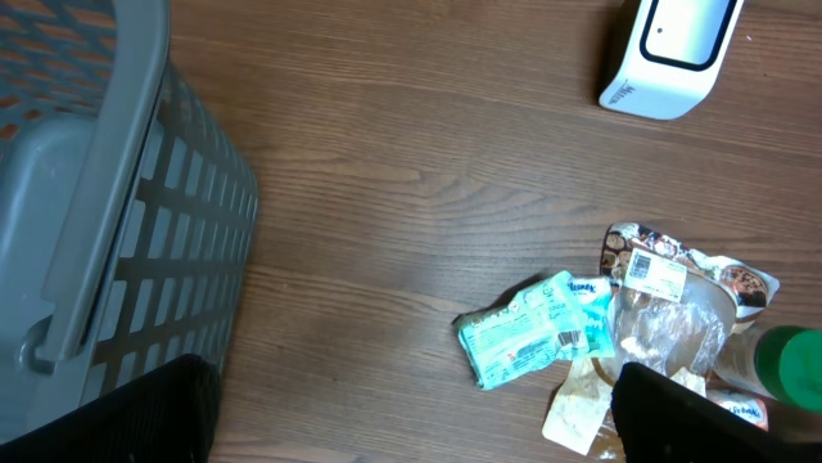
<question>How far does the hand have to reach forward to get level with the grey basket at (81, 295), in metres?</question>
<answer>Approximately 0.05 metres.</answer>
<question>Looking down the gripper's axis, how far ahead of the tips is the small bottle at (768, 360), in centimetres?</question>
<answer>20 centimetres more.</answer>
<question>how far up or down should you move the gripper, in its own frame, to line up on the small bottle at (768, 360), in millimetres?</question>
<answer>You'd move 180 millimetres down.</answer>
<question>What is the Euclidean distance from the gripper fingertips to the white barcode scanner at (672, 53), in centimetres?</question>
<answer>I'd put it at 42 centimetres.</answer>
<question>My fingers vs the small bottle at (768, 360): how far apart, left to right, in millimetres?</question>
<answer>Close to 303 millimetres right.</answer>
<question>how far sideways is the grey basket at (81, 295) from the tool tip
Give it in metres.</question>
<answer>Probably 0.11 metres left.</answer>
